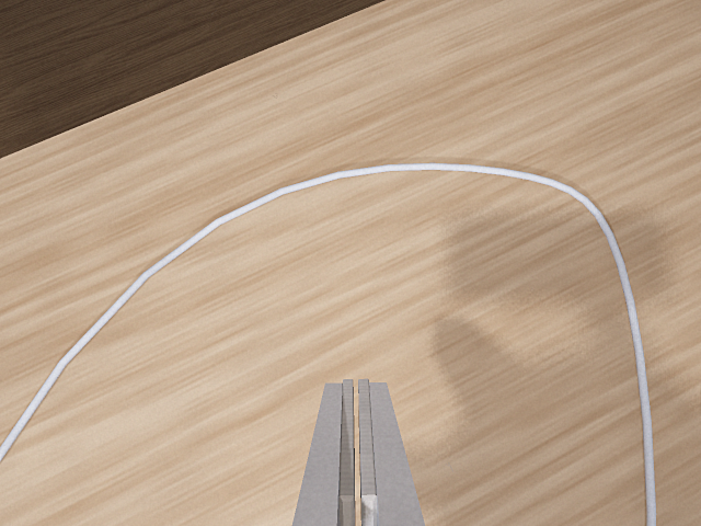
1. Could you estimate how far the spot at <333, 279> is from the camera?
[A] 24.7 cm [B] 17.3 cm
[A] 24.7 cm
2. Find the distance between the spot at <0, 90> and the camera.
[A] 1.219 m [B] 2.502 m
[A] 1.219 m
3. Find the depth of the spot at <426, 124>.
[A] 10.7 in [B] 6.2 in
[A] 10.7 in
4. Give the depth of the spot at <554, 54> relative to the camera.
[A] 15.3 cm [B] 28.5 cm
[B] 28.5 cm
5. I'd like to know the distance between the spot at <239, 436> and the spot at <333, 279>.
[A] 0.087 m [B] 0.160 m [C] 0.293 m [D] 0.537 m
[A] 0.087 m
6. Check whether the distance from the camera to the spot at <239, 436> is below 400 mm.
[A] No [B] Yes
[B] Yes
